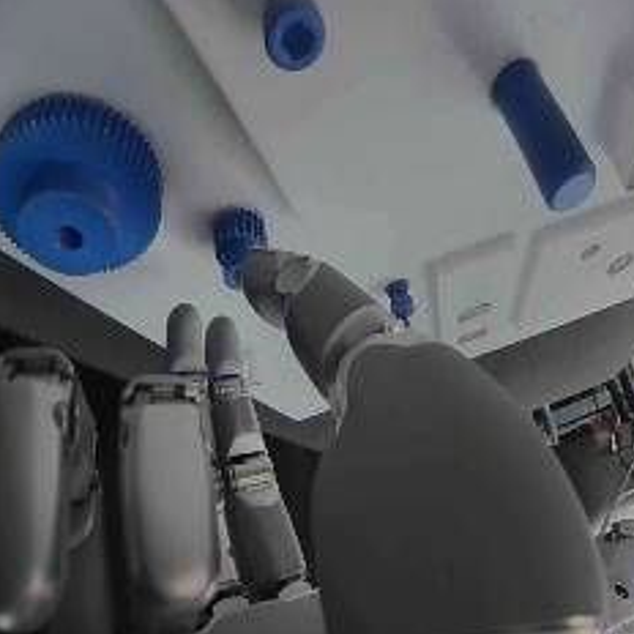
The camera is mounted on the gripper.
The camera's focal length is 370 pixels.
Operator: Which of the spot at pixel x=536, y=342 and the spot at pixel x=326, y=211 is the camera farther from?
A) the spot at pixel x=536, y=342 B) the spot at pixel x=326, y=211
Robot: A
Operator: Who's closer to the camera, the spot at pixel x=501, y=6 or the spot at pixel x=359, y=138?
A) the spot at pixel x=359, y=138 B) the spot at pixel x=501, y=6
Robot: B
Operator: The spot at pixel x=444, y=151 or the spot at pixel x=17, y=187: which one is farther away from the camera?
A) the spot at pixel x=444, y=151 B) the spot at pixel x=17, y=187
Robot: A
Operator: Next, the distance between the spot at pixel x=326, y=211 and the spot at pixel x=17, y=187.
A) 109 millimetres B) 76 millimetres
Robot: A
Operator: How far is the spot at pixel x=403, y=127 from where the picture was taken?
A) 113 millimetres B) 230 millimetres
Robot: A
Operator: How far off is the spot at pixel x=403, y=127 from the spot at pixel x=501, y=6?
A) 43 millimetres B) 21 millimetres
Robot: A
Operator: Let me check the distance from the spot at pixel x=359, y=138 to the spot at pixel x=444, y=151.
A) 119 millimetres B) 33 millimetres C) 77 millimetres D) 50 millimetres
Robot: B
